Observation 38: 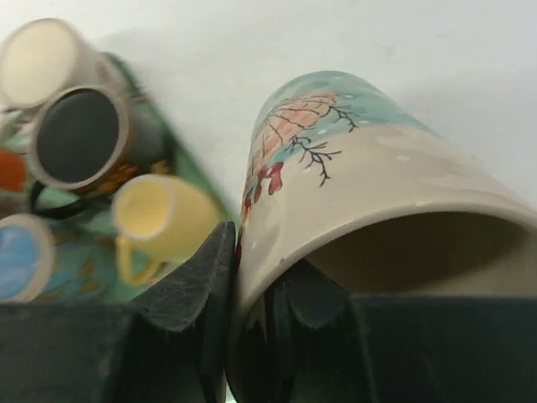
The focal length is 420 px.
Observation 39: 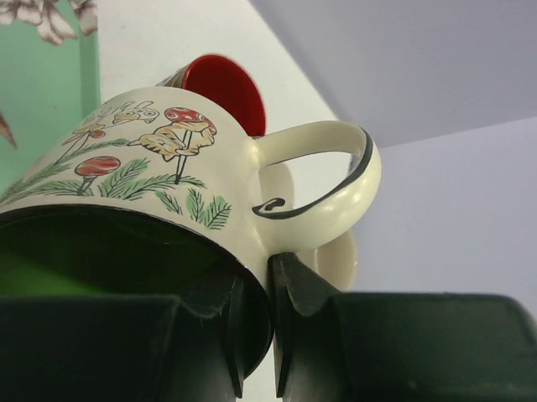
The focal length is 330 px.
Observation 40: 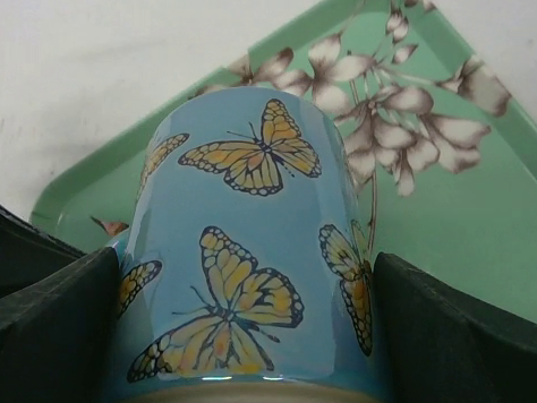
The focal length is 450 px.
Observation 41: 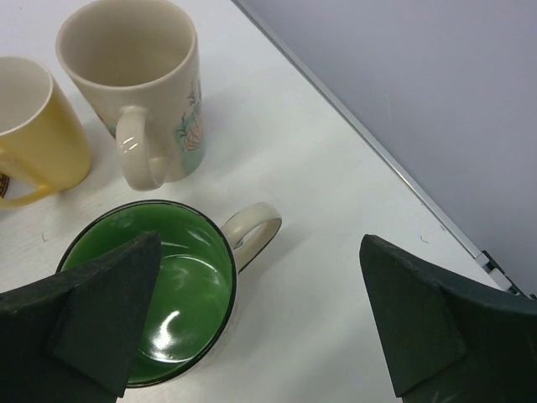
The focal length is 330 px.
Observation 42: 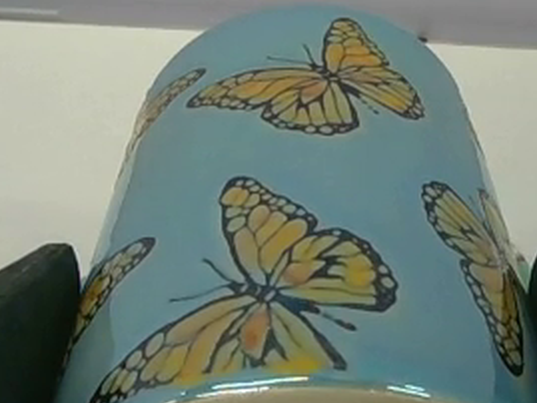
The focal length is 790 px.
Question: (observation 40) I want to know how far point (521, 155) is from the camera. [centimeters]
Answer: It's about 24.2 centimeters away.

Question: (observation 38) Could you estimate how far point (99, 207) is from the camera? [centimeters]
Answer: I'd say 46.3 centimeters.

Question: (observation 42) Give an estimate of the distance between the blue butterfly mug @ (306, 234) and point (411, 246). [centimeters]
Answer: Somewhere around 1.5 centimeters.

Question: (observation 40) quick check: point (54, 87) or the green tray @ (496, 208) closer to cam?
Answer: The green tray @ (496, 208).

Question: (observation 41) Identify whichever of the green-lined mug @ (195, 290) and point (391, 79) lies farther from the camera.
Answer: Probably point (391, 79).

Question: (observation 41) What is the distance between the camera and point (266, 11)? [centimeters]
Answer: Looks like 46.1 centimeters.

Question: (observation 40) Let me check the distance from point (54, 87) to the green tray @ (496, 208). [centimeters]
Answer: roughly 33.1 centimeters

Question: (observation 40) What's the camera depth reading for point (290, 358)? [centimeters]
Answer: Looks like 9.8 centimeters.

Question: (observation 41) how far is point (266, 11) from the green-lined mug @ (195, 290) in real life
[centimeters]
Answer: Best guess: 39.1 centimeters.

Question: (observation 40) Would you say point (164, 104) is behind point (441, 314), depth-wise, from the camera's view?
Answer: yes

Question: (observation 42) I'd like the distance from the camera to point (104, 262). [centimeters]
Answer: 12.9 centimeters from the camera.

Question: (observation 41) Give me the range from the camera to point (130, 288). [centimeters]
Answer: Close to 11.5 centimeters.

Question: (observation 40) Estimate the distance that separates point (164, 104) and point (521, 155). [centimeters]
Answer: I get 22.0 centimeters.

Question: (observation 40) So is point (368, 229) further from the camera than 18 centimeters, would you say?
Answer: yes

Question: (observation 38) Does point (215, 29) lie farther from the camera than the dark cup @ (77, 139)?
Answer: yes

